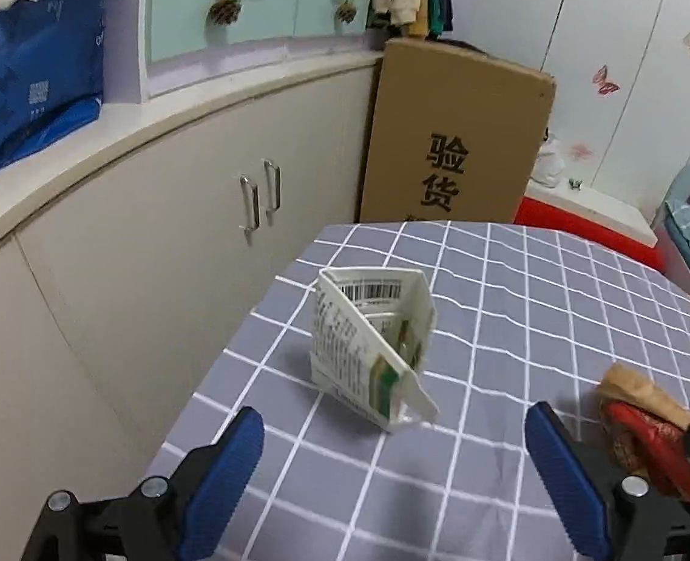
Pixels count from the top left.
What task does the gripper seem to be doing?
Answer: It seems to be reaching to pick up the white carton.
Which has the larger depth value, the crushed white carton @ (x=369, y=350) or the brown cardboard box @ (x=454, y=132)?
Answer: the brown cardboard box
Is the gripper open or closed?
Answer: Open
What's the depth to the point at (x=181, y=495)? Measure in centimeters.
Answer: 6.9 centimeters
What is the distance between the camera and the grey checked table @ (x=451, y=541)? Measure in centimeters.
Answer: 13.3 centimeters
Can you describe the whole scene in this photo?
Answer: A bent white carton with printed text and a barcode stands on a surface covered in grey cloth with a white grid, with a red and brown package at the right edge. Two dark gripper fingers with blue pads reach in from the bottom of the view. Behind are a curved white cabinet with metal handles, a large brown cardboard box with black Chinese characters, and a white panel with a red butterfly decoration.
